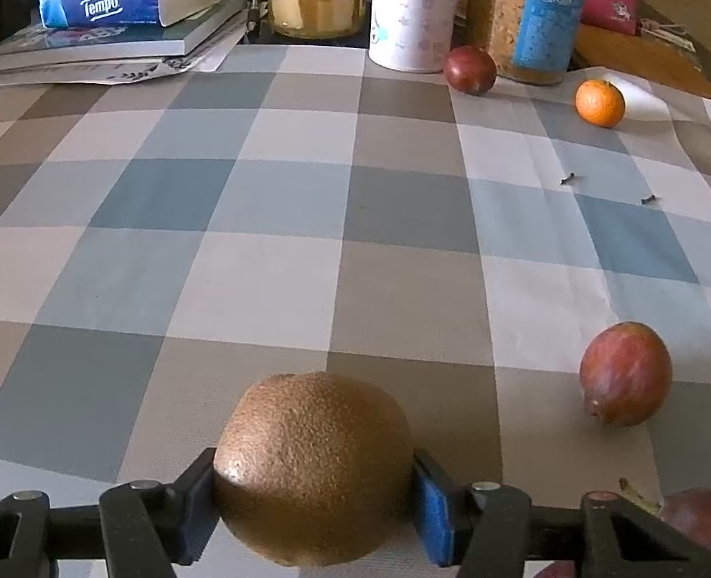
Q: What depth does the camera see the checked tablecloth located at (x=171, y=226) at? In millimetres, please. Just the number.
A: 247
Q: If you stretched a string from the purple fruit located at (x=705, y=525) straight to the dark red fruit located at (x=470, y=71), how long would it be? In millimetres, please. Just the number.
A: 316
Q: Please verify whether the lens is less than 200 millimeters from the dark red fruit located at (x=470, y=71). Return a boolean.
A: false
